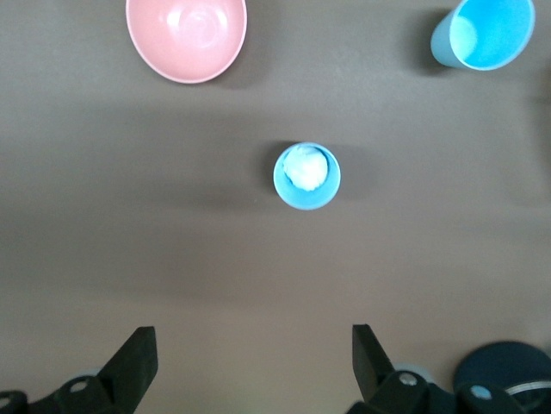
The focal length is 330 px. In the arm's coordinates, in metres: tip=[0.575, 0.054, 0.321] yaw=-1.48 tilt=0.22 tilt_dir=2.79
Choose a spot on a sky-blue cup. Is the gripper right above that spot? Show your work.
Sky-blue cup: at (485, 34)
Spot straight below the gripper: (287, 186)
Gap right in the image ≈ 0.226 m
Gap up in the image ≈ 0.177 m
Image right, in the arm's axes = (cos(yaw), sin(yaw)) = (cos(-1.48), sin(-1.48)) = (0.091, -0.996)
Image up, in the arm's axes = (-sin(yaw), cos(yaw)) = (0.996, 0.091)
Move = gap right * image right + gap up * image up = 0.226 * (0.091, -0.996) + 0.177 * (0.996, 0.091) = (0.197, -0.209) m
Target = tip + move = (0.575, 0.054) + (0.197, -0.209) = (0.772, -0.155) m
Distance to move = sqrt(0.197^2 + (-0.209)^2) = 0.287 m
Lined up (within 0.02 m)? 0.287 >= 0.02, so no
